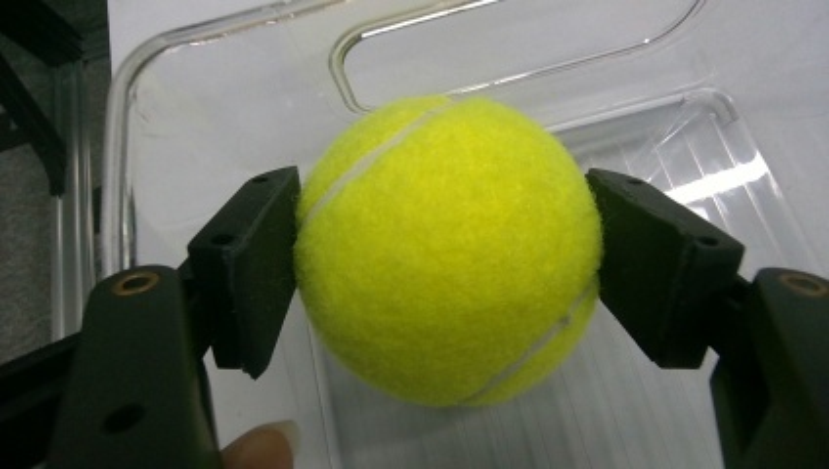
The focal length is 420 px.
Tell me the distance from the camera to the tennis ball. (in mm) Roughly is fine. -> approximately 79 millimeters
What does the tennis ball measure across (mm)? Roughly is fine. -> approximately 67 millimeters
